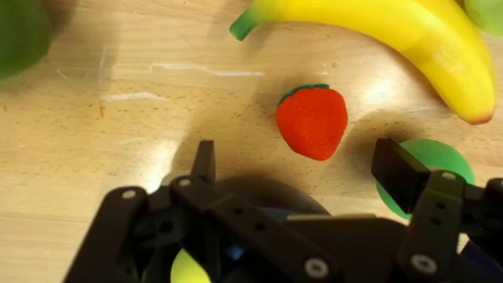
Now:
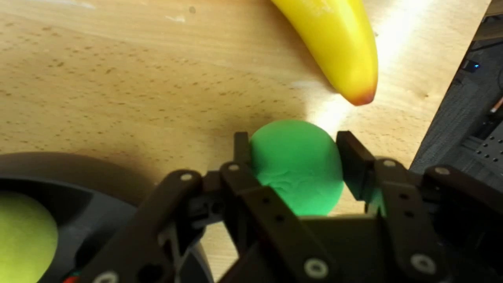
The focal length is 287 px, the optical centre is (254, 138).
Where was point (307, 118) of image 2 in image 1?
[425, 133]
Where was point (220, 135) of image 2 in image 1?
[348, 152]
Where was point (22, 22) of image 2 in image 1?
[215, 92]
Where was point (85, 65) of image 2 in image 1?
[255, 114]
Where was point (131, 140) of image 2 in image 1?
[283, 161]
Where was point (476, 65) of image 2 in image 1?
out of view
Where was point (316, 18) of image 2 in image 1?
[450, 73]
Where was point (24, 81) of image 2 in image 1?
[215, 129]
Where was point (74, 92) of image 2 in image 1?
[246, 133]
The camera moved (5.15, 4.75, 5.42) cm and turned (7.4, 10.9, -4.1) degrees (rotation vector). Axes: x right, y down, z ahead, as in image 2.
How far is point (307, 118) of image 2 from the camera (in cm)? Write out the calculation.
Same point in image 1: (425, 133)
Lens distortion: small
With the camera's turn undone = (425, 133) rotated by (-7.4, -10.9, 4.1) degrees = (358, 179)
Shift in y = 179 - 118 = 61 px
Pixels from centre = 179 - 138 = 41 px
Depth = (focal length * move down - pixels from centre * move ahead) / shift = (287 * 4.75 - 41 * 5.42) / 61 = (1363.25 - 222.22) / 61 = 1141.03 / 61 = 18.7 cm
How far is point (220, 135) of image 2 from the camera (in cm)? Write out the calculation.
Same point in image 1: (348, 152)
Lens distortion: small
With the camera's turn undone = (348, 152) rotated by (-7.4, -10.9, 4.1) degrees = (289, 193)
Shift in x = 289 - 220 = 69 px
Pixels from centre = 289 - 254 = 35 px
Depth = (focal length * move right - pixels from centre * move ahead) / shift = (287 * 5.15 - 35 * 5.42) / 69 = (1478.05 - 189.7) / 69 = 1288.35 / 69 = 18.7 cm
